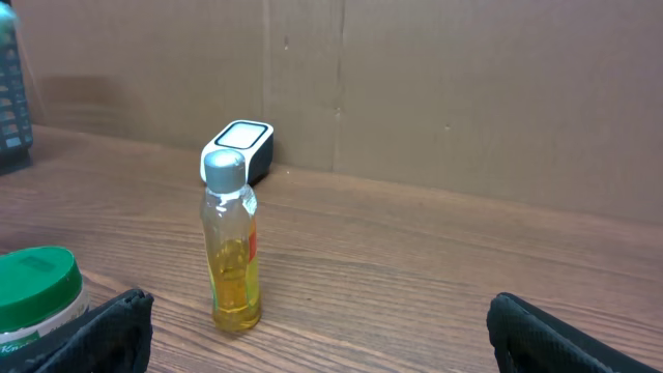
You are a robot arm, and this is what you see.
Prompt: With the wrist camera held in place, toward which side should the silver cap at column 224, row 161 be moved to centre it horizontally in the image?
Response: Right

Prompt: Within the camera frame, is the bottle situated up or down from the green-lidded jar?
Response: Up

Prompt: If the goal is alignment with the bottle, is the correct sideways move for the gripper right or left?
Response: Left

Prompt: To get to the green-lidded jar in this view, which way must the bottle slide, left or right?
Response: Left

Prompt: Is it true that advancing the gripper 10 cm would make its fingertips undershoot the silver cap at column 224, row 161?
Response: Yes

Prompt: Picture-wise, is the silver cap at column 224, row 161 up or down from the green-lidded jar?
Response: Up

